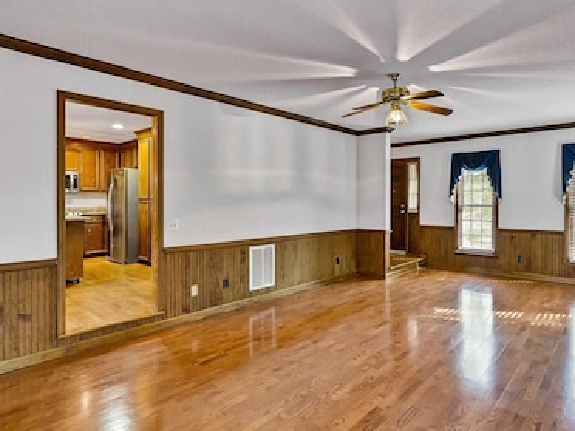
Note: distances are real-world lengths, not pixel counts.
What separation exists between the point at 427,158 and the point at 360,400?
5.80 m

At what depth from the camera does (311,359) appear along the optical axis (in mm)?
3392

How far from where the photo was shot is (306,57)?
3.48m

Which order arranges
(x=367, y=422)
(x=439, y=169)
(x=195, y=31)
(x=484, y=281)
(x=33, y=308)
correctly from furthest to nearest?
1. (x=439, y=169)
2. (x=484, y=281)
3. (x=33, y=308)
4. (x=195, y=31)
5. (x=367, y=422)

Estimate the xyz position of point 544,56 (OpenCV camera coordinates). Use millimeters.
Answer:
(2243, -1389, 3062)

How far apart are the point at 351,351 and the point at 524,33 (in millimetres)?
2945

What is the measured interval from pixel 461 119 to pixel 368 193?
6.65 ft

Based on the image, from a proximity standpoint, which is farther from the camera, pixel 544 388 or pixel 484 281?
pixel 484 281

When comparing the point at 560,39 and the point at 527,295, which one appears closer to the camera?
the point at 560,39

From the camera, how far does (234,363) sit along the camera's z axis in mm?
3430

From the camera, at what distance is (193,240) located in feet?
15.8

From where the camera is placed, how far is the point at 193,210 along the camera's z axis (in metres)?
4.79

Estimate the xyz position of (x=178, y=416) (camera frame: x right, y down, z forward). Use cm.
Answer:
(-64, 125, 267)

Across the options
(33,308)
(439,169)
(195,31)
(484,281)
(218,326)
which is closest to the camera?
(195,31)

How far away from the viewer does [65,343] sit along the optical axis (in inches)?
153

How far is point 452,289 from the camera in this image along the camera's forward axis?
18.3 ft

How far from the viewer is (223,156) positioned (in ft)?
16.5

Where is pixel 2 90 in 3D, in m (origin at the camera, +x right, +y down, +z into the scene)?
(-2.18, -1.00, 3.53)

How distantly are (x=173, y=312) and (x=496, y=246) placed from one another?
17.3 feet

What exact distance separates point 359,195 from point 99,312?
425 centimetres

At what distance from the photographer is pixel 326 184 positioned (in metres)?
6.49

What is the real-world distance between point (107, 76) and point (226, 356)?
9.30 feet

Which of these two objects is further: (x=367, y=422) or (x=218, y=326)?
(x=218, y=326)
